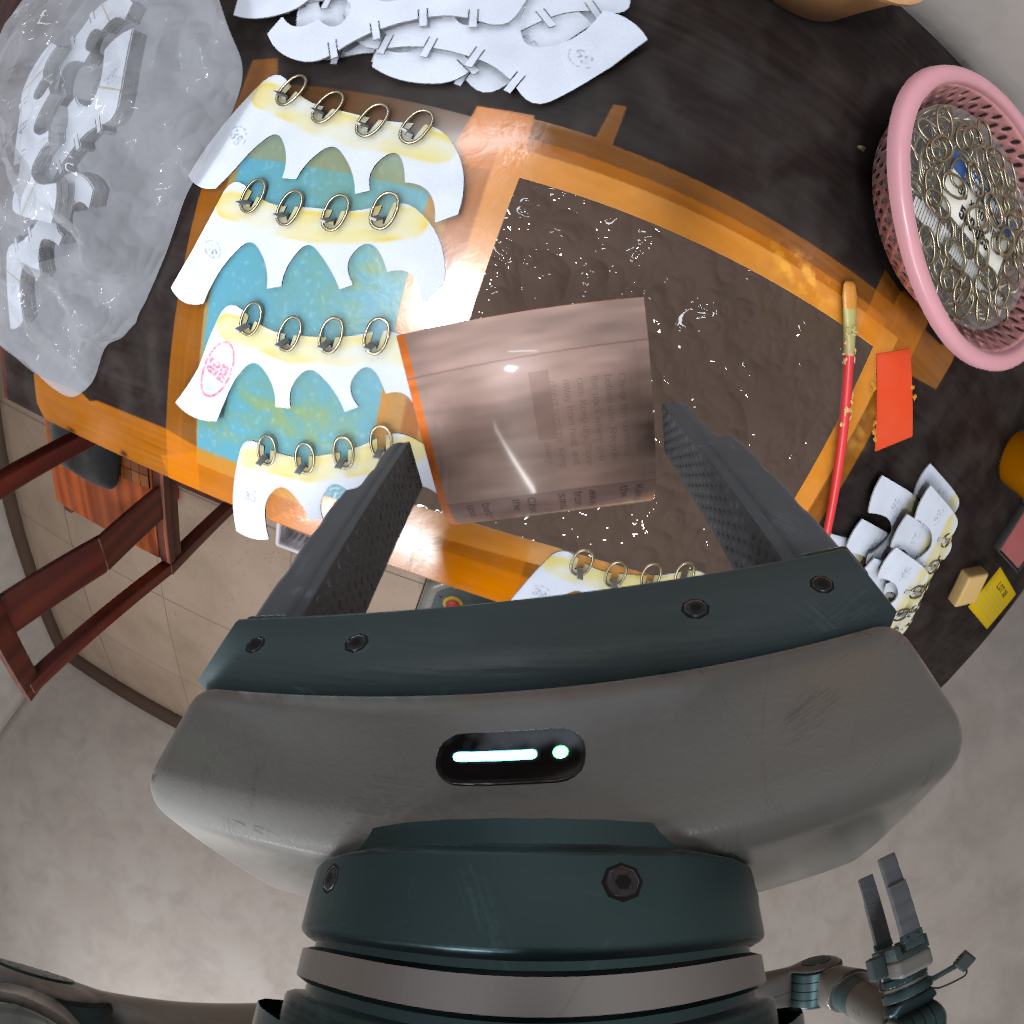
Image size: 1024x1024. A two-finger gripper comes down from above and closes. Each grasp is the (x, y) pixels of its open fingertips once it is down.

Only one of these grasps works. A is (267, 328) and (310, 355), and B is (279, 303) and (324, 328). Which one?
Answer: A

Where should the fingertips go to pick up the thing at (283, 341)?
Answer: [[268, 334], [309, 349]]

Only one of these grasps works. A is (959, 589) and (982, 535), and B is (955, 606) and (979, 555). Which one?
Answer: B

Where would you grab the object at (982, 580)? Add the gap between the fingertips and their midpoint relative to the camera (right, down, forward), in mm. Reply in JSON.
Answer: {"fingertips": [[951, 607], [980, 554]], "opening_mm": 88, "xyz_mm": [595, 92, 395]}

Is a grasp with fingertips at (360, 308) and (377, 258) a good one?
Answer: No

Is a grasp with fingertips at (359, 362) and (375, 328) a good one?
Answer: Yes

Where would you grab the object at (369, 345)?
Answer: [[348, 322], [402, 359]]

